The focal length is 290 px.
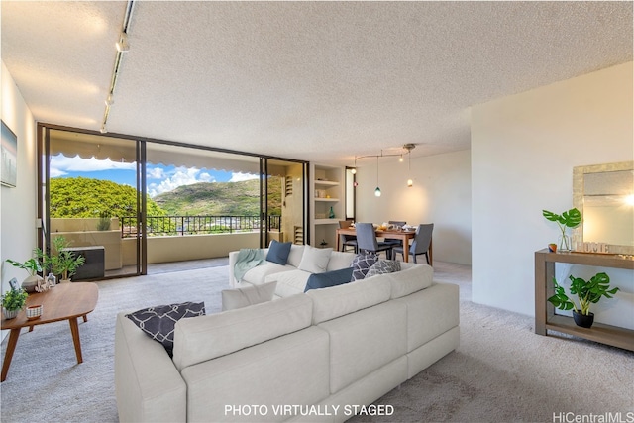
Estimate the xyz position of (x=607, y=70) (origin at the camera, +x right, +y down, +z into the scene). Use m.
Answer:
(2.65, -1.28, 2.64)

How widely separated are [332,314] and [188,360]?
787mm

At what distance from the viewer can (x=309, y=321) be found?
1.58 meters

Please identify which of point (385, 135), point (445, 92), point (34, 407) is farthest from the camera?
point (385, 135)

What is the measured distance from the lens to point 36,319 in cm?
205

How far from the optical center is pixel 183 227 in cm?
784

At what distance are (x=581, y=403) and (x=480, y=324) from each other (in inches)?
47.2

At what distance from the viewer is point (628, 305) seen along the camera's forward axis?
2.58 metres

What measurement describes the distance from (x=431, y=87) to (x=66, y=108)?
436 cm

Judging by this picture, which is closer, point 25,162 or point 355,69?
point 355,69

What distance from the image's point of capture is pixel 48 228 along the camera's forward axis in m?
4.40

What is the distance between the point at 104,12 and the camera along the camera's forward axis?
1858 mm

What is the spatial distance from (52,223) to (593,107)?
706 cm

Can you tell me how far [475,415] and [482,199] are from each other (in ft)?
8.44

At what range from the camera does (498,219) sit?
11.1ft

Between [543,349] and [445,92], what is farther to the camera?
[445,92]

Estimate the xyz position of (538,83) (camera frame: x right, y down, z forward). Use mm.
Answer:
(2248, -1297, 2936)

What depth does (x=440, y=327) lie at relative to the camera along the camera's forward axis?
2.20 m

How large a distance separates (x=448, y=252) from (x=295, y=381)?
599 cm

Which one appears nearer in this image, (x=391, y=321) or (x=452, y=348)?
(x=391, y=321)

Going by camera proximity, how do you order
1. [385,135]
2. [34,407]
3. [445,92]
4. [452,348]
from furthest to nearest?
[385,135]
[445,92]
[452,348]
[34,407]

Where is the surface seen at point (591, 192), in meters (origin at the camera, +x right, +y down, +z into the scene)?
(2.58, -0.18, 2.71)

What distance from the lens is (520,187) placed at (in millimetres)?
3213
